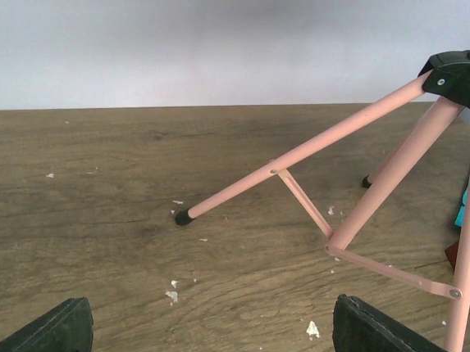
Q1. Which way should the camera pan to push the stand at (445,74) further from the centre of the view, left or right?
A1. left

Q2. Suppose the stand at (445,74) and a cup placed at the exact middle of the image trade positions. Which way does the cup travel, right or left?
A2. right

